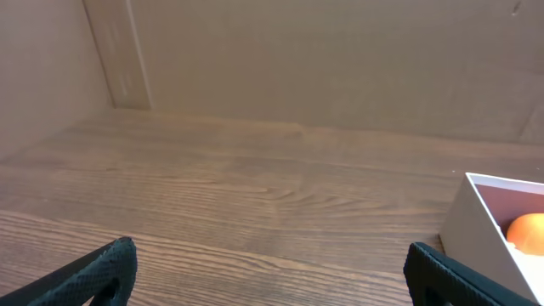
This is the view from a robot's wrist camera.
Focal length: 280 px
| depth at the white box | 25.9 cm |
